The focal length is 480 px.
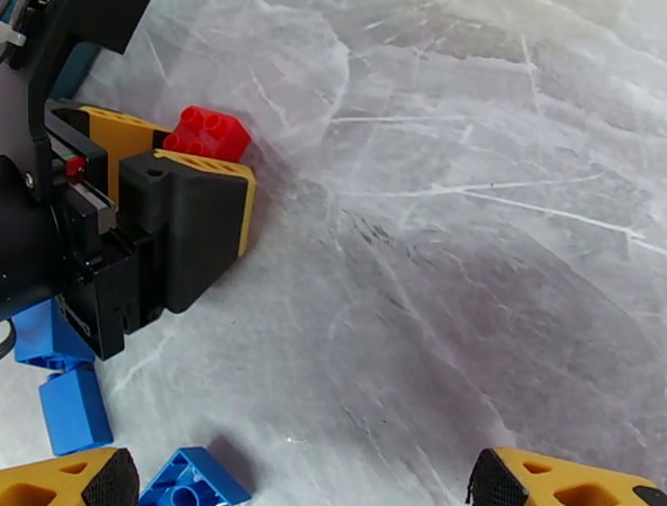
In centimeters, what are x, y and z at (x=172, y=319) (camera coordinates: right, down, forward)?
(-7.4, 3.1, 20.9)

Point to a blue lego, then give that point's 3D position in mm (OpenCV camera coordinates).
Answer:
[192, 505], at (-54, 102, 163)

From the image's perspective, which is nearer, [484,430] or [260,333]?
[484,430]

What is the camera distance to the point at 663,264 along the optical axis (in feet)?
0.531

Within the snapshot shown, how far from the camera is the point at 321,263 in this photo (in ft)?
0.657

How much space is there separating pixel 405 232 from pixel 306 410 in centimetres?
8.3

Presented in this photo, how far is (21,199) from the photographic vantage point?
12.7 centimetres

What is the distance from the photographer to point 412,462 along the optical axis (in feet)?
0.545

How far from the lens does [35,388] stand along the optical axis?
218mm

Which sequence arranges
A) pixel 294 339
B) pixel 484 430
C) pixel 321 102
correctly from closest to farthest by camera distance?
pixel 484 430 < pixel 294 339 < pixel 321 102

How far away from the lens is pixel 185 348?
0.204 meters

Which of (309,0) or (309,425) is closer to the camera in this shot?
(309,425)

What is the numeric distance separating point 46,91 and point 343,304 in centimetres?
13.7

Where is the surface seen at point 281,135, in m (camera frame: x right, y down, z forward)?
(-0.025, -0.057, 0.225)

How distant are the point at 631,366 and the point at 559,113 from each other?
0.380ft

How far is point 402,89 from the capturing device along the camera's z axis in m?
0.217

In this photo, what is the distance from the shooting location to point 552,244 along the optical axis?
17.8 cm

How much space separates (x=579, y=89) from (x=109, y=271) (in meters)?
0.215
